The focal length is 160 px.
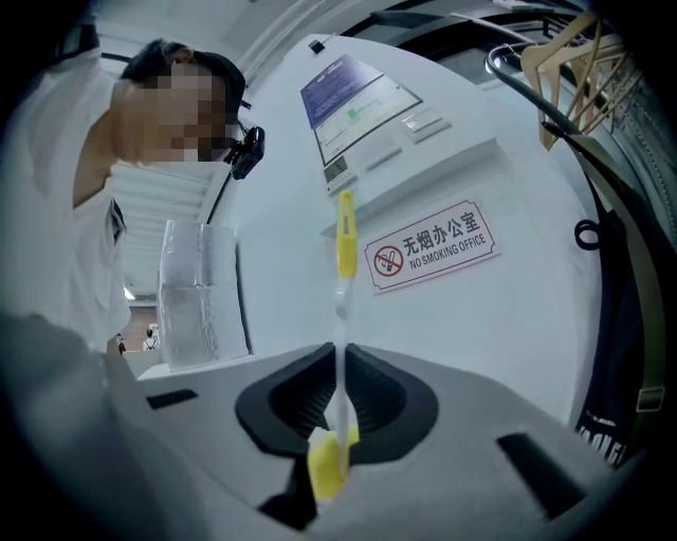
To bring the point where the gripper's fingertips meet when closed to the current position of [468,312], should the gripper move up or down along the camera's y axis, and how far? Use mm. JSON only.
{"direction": "down", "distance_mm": 29}

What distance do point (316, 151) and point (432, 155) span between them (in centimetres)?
34.0

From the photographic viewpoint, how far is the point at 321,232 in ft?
1.290

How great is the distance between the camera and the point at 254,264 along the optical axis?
2.220 feet

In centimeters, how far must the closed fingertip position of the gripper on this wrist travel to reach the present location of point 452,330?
25.7

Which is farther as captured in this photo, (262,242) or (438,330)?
(262,242)

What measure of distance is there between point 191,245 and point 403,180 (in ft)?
2.917

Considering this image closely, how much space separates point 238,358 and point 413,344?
0.707 meters

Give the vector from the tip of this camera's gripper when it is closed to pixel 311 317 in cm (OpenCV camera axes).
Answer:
(-7.7, 10.0, 34.2)

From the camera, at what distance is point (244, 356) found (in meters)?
0.601

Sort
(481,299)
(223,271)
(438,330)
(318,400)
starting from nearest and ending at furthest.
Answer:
(318,400), (481,299), (438,330), (223,271)

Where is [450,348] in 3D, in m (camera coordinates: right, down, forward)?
(0.201, 0.152, 0.239)

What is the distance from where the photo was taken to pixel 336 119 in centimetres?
38.8

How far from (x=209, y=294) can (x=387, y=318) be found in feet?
2.449

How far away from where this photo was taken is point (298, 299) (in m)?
0.485

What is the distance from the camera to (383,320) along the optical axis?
325 mm

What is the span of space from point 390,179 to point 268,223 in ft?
1.767

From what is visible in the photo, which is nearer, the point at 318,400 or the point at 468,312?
the point at 318,400

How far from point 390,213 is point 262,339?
0.671m

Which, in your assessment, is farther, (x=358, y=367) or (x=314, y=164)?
(x=314, y=164)

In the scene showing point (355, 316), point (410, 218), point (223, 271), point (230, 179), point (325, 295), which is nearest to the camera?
point (410, 218)

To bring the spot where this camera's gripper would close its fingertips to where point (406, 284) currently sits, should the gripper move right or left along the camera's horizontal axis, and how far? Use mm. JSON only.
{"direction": "right", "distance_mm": 139}

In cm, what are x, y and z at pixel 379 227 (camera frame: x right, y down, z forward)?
(8.7, -8.5, 34.8)

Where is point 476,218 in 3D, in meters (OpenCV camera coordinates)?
(0.245, -0.085, 0.229)

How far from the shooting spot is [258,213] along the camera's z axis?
703mm

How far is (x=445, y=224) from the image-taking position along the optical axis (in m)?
0.264

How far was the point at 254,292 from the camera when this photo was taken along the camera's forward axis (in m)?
0.660
